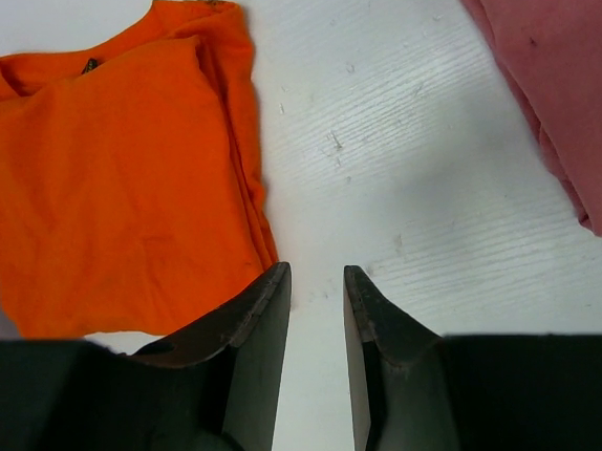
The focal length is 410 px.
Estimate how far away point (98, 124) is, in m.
0.28
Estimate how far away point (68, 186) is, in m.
0.31
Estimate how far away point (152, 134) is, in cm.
26.8
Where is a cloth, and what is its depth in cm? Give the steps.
Position in the image: (133, 224)
Endpoints: (131, 26), (140, 330)
Apparent size = sqrt((140 - 131)**2 + (330 - 26)**2) = 304 px
True size ~ 21.9 cm
Distance = focal length * true size / apparent size = 410 * 21.9 / 304 = 29.5 cm
